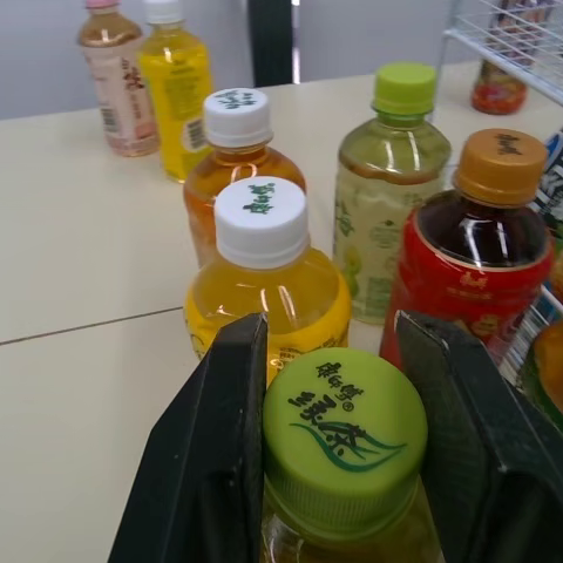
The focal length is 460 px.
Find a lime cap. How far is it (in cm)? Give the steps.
Position in the image: (404, 85)
Endpoints: (374, 88), (435, 88)
Size in the image = 435 - 374 = 61 px
Actual size ~ 2.9 cm
Depth = focal length * actual size / size in the image = 460 * 2.9 / 61 = 21.9 cm
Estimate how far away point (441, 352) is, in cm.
7.8
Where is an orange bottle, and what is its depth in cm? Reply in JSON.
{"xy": [237, 112], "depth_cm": 20.0}
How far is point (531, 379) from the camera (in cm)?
14.9
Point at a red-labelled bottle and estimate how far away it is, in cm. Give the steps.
Position in the image: (474, 263)
Endpoints: (403, 238), (549, 267)
Size in the image = sqrt((549 - 403)**2 + (267 - 238)**2) = 149 px
Actual size ~ 5.8 cm
Depth = focal length * actual size / size in the image = 460 * 5.8 / 149 = 17.9 cm
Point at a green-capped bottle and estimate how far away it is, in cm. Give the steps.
Position in the image: (344, 419)
Endpoints: (265, 455), (422, 455)
Size in the image = 422 - 265 = 157 px
Actual size ~ 2.6 cm
Depth = focal length * actual size / size in the image = 460 * 2.6 / 157 = 7.6 cm
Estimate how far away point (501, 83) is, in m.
0.53
